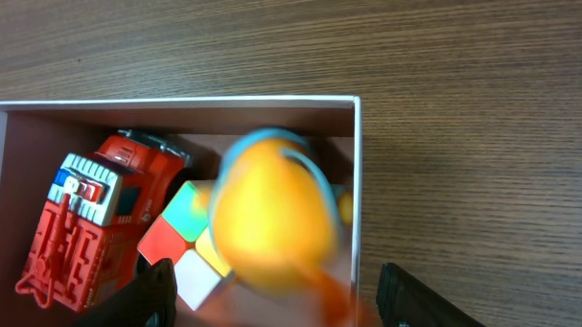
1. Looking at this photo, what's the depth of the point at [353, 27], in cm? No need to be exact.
20 centimeters
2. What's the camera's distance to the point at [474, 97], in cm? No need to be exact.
18 centimeters
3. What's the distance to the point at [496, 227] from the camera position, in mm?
176 millimeters
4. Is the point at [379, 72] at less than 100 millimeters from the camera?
No
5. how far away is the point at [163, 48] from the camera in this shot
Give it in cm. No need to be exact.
23 centimeters
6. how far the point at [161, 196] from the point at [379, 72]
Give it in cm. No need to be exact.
15 centimeters
